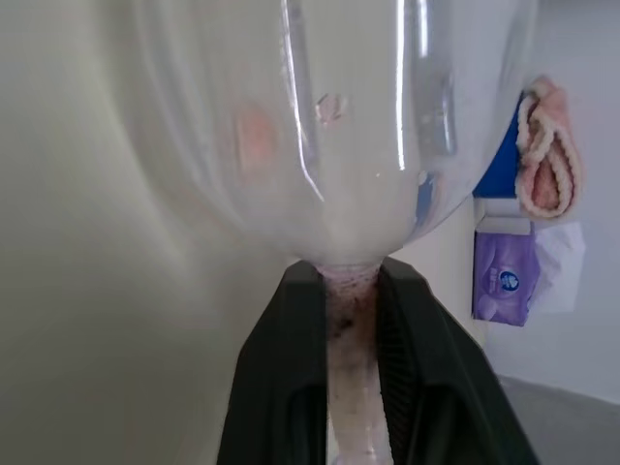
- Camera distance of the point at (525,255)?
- roughly 44.8 cm
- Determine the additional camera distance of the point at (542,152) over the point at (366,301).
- roughly 28.3 cm
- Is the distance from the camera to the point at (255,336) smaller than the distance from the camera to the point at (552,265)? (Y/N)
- Y
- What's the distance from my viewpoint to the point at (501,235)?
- roughly 45.4 cm
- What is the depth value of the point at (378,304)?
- roughly 8.1 cm
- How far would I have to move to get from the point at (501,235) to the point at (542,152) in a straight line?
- roughly 12.1 cm
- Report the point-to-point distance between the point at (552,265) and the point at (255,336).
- roughly 50.9 cm
